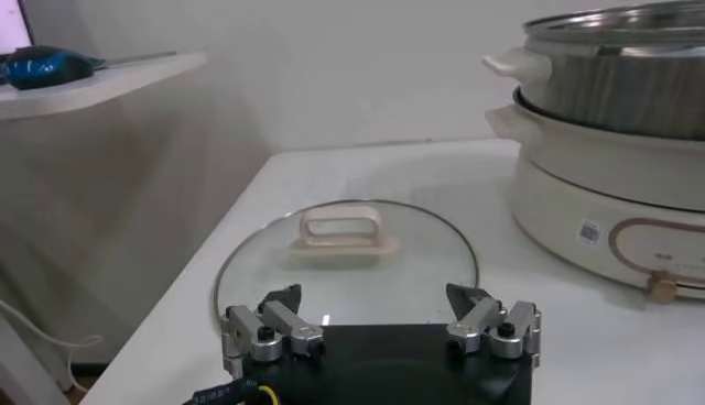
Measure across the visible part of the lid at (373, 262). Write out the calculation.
Real size ≈ 28.7 cm
Edges: (226, 262), (476, 262)
Size in pixels = 476 - 226 = 250 px
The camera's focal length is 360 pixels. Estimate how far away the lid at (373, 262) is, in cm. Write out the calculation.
Depth = focal length · real size / size in pixels = 360 · 28.7 / 250 = 41.3 cm
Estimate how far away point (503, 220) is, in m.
0.454
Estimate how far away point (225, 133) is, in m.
0.747
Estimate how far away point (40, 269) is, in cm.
96.3
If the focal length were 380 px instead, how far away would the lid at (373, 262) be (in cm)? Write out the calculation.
Depth = focal length · real size / size in pixels = 380 · 28.7 / 250 = 43.6 cm
